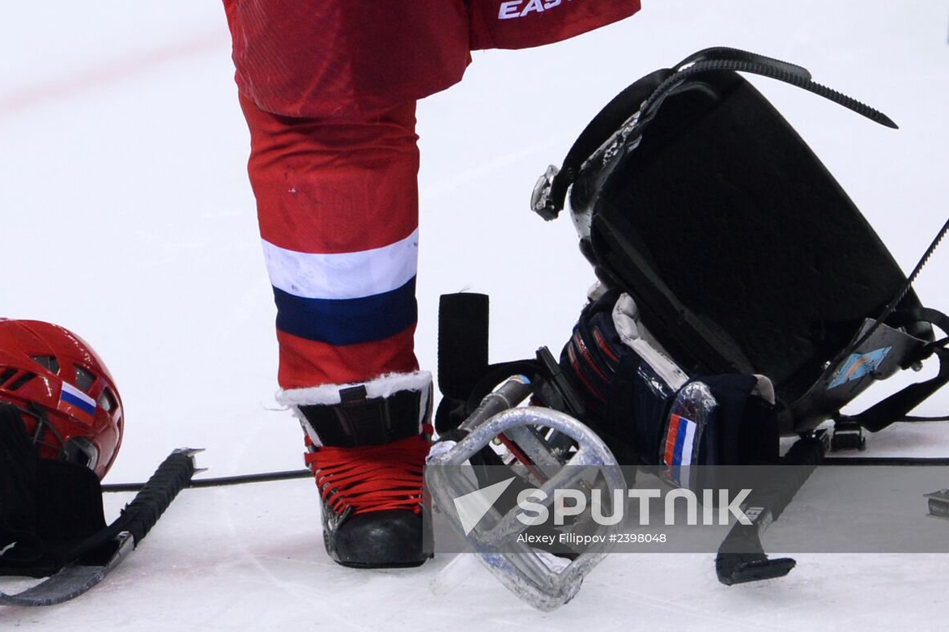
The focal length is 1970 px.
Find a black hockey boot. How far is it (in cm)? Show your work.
Position in the image: (370, 465)
Opposite edges: (359, 383), (381, 566)
Apparent size = sqrt((381 - 359)^2 + (566 - 383)^2) = 184 px
Actual size ≈ 20.4 cm
Distance = focal length * actual size / apparent size = 1970 * 20.4 / 184 = 218.4 cm
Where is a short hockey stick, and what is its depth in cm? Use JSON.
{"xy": [100, 544], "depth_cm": 216.7}
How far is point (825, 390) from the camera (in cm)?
232.5
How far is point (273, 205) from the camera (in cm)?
219.7
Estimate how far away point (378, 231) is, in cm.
218.2
